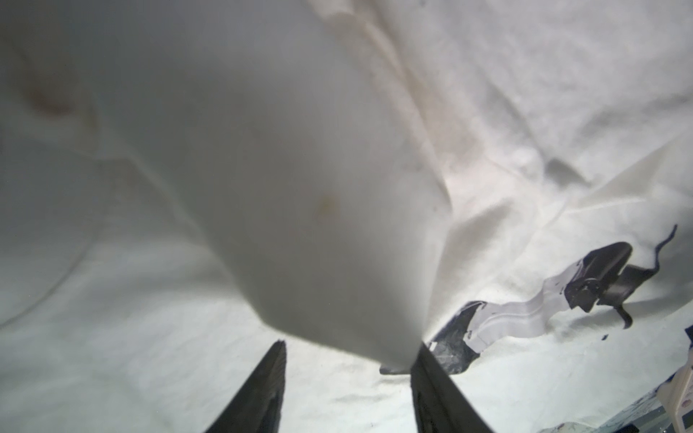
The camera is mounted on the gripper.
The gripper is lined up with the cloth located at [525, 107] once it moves 8 cm to the right and 8 cm up.
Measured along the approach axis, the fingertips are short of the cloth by 5 cm.
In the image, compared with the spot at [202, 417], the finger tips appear higher.
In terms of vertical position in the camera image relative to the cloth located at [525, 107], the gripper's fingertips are further down.
